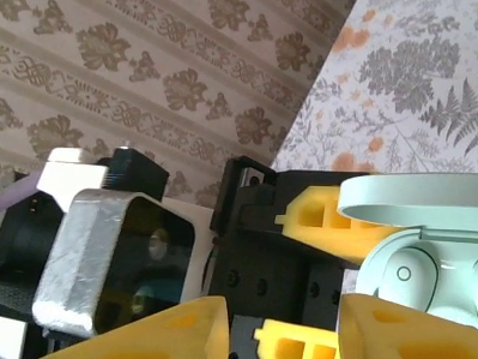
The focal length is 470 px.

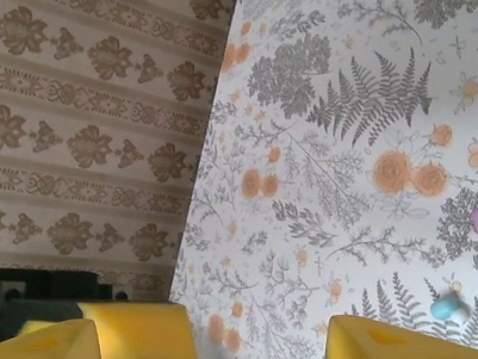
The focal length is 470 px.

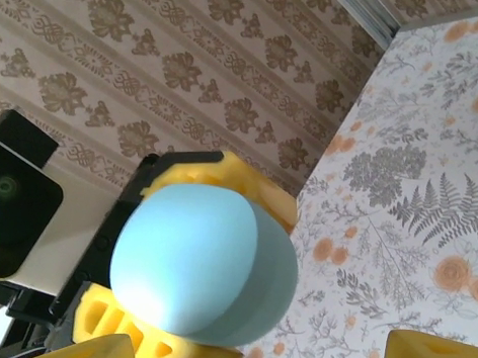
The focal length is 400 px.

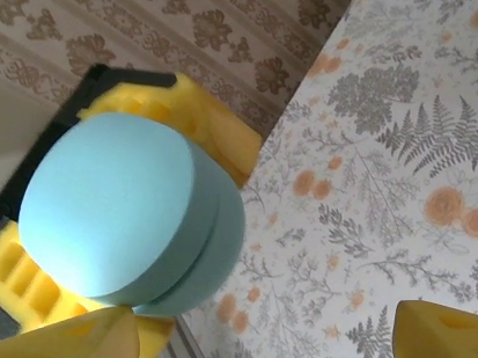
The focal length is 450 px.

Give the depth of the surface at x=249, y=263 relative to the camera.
roughly 25.3 in
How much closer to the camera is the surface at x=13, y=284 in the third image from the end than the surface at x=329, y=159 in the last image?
17.0 in
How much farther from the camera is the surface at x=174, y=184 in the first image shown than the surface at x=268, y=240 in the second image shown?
7.4 in
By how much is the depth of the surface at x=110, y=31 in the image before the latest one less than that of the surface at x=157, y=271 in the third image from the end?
6.6 in
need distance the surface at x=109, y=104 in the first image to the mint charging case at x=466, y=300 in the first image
roughly 24.3 in
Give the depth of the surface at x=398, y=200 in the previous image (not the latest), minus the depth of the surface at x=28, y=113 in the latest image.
14.7 in
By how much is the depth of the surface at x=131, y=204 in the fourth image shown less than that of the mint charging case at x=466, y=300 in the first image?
1.4 in
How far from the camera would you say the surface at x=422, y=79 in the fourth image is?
roughly 21.1 in
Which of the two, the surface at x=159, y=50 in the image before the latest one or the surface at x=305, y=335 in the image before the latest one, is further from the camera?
the surface at x=159, y=50 in the image before the latest one
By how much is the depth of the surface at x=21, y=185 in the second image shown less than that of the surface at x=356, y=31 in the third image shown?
5.7 in
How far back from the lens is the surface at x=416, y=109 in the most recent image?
roughly 20.6 in
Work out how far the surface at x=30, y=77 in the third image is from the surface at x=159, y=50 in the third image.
roughly 8.1 in
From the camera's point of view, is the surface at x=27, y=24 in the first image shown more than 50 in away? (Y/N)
N
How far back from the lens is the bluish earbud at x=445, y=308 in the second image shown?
roughly 15.0 in
